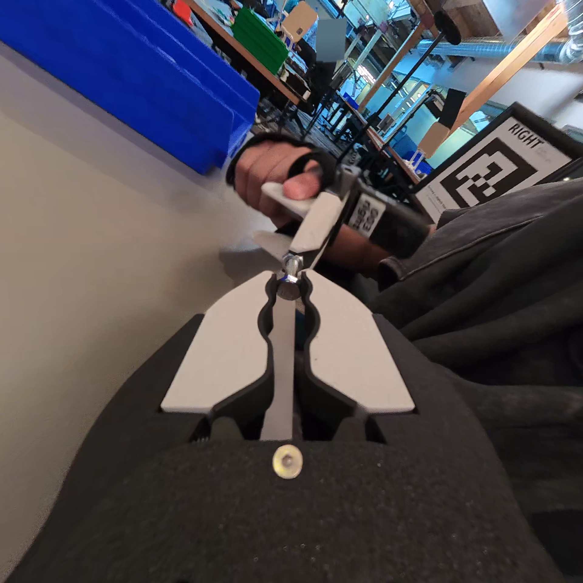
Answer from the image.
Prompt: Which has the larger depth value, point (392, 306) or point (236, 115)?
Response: Point (236, 115)

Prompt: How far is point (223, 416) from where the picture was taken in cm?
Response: 6.3 cm

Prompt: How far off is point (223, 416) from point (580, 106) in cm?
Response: 567.2 cm

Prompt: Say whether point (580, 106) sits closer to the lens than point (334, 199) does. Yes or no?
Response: No

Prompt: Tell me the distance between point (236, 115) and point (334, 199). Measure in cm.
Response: 42.1 cm

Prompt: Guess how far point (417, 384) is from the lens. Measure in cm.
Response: 6.8 cm

